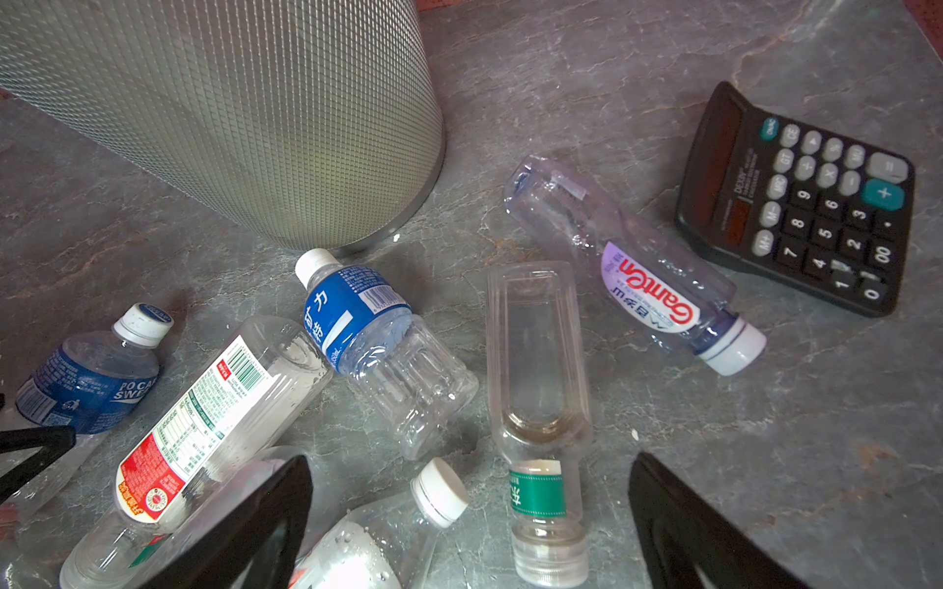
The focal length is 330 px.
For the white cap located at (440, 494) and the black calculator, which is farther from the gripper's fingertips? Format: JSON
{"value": "black calculator"}
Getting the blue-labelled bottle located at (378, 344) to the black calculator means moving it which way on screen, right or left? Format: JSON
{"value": "right"}
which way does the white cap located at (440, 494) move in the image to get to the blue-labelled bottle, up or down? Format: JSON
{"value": "up"}
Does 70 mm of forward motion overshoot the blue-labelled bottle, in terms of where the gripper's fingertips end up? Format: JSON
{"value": false}
